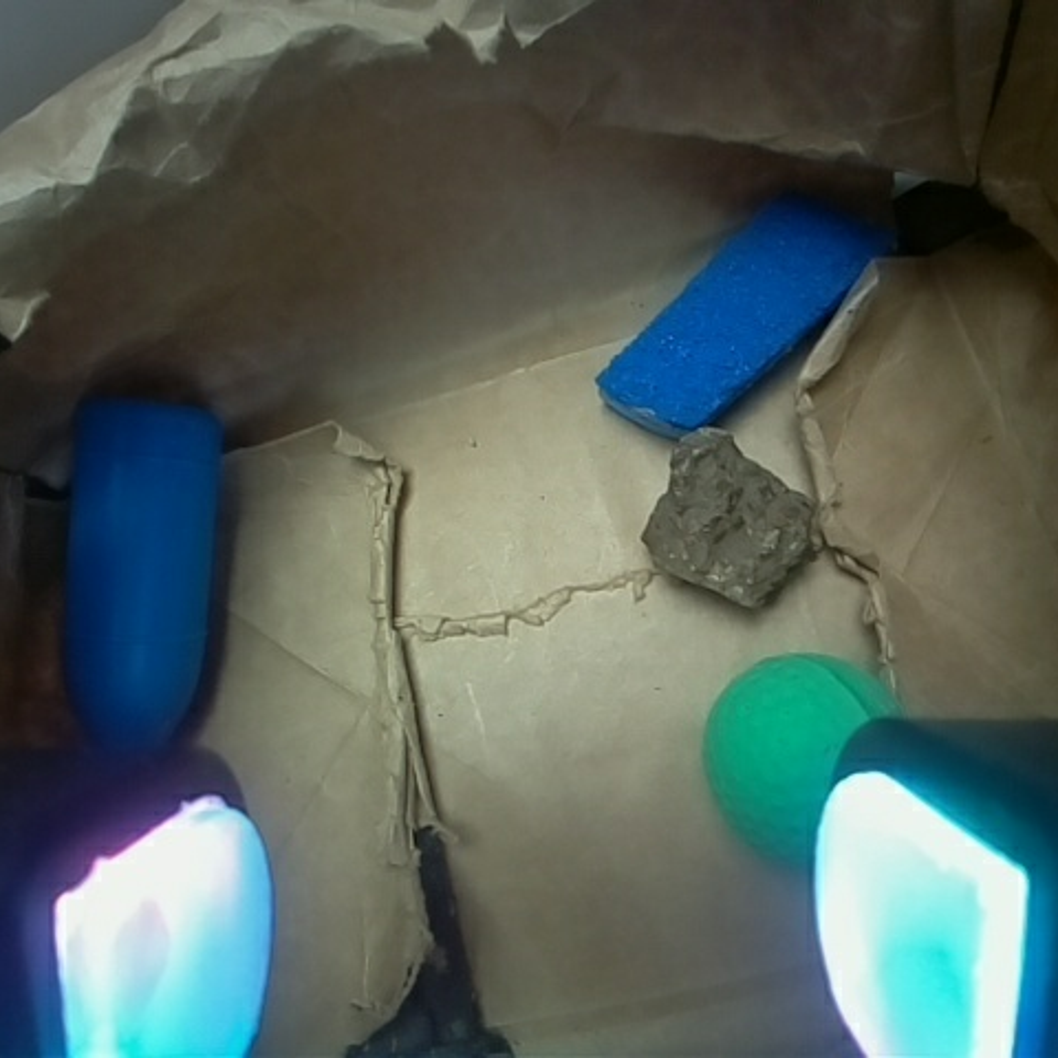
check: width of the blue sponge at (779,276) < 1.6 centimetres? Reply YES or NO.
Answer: NO
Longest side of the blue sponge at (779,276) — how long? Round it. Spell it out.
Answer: Seven centimetres
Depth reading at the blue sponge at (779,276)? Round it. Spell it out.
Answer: Sixteen centimetres
